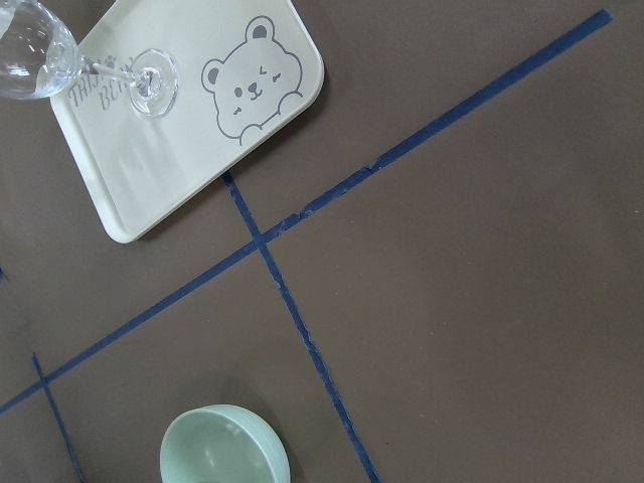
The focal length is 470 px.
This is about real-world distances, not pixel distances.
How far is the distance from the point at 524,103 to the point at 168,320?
403 mm

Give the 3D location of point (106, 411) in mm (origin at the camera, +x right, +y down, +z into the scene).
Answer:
(-264, 208, 565)

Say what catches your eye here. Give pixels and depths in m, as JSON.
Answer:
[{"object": "pale mint-green bowl", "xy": [223, 447], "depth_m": 0.470}]

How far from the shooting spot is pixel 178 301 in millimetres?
498

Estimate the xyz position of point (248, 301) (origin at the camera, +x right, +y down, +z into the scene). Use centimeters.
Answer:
(-7.4, 6.0, 45.7)

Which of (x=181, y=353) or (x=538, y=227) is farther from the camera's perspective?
(x=181, y=353)

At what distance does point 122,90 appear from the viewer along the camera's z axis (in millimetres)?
506

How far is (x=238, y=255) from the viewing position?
457 millimetres

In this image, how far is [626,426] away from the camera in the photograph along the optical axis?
32.1 centimetres

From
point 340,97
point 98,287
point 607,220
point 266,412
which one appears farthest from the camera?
point 98,287

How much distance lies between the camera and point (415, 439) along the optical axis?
1.283 feet

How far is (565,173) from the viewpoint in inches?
12.82

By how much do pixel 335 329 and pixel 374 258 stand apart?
0.249 feet

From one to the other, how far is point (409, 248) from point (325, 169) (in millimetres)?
100

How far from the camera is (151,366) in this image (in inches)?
20.64

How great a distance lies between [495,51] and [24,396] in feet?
2.331

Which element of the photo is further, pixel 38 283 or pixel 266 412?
pixel 38 283

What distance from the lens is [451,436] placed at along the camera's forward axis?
377 mm
